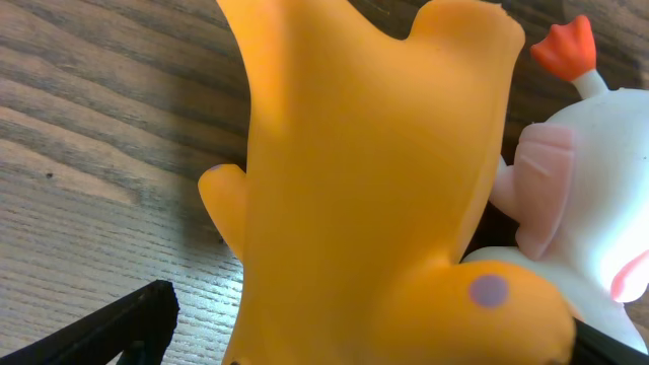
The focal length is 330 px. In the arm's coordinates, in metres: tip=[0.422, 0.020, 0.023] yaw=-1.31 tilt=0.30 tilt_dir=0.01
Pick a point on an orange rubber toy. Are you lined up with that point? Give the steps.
Orange rubber toy: at (346, 217)
Where the gripper would land: (323, 299)
Gap right in the image ≈ 0.004 m
Gap up in the image ≈ 0.030 m
Image right, in the arm's axes = (cos(yaw), sin(yaw)) = (cos(-1.31), sin(-1.31)) = (0.258, -0.966)
Image up, in the arm's axes = (-sin(yaw), cos(yaw)) = (0.966, 0.258)
Move = gap right × image right + gap up × image up = 0.004 × (0.258, -0.966) + 0.030 × (0.966, 0.258) = (0.030, 0.004) m
Target = tip + move = (0.422, 0.020) + (0.030, 0.004) = (0.452, 0.024) m
Length of the move = √(0.030² + 0.004²) = 0.030 m
Lined up (within 0.02 m)? 0.030 ≥ 0.02, so no
